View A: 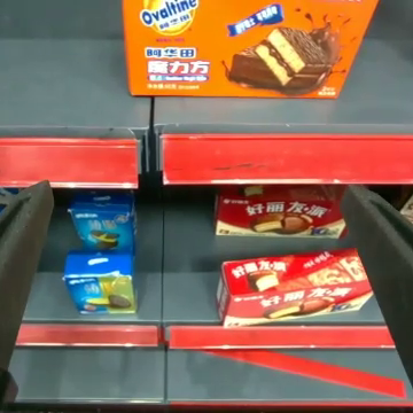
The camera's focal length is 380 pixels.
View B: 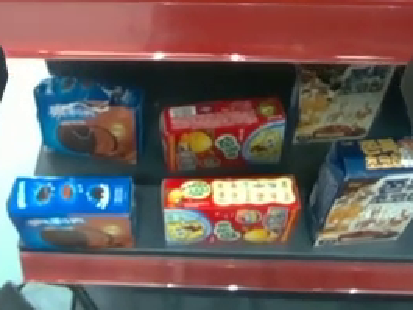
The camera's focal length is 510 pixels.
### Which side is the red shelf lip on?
left

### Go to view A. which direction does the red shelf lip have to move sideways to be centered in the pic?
right

